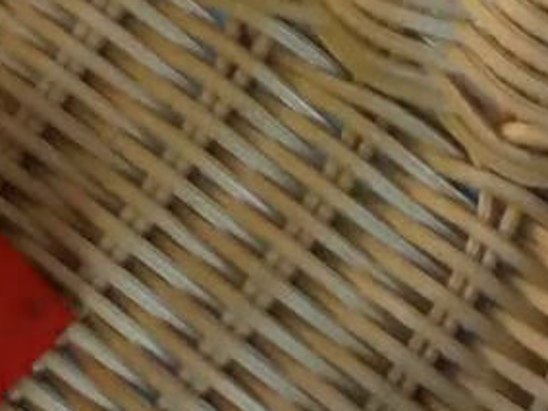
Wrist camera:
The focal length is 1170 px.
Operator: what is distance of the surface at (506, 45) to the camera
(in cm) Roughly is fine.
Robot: I'd say 16cm.
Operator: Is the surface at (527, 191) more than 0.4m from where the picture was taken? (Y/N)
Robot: N
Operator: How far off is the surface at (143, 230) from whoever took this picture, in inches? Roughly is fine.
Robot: About 7in from the camera.
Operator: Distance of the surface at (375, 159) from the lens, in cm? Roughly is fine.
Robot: Somewhere near 18cm.
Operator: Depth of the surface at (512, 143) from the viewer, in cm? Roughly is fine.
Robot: Around 17cm.
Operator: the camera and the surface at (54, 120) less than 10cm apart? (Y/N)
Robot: N
